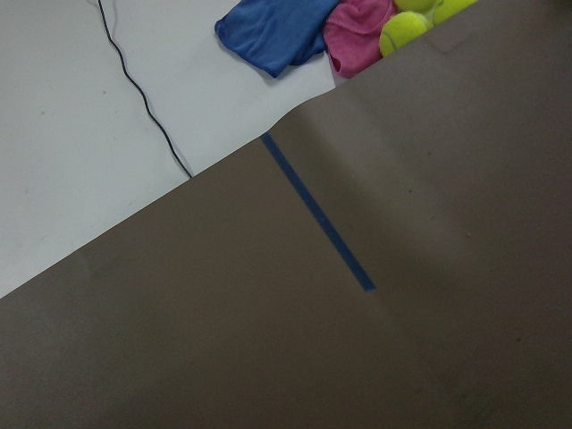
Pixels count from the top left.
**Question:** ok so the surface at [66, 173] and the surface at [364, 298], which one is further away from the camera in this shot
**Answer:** The surface at [66, 173] sits farther back.

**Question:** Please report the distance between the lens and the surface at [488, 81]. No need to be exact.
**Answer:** Depth: 39 cm.

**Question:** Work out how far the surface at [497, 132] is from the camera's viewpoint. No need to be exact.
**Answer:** 38 cm, roughly.

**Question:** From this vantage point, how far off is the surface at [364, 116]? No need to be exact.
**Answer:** Looks like 41 cm.

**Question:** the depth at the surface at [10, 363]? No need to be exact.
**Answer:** I'd say 42 cm.

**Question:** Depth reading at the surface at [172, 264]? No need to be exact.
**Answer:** Maybe 41 cm.

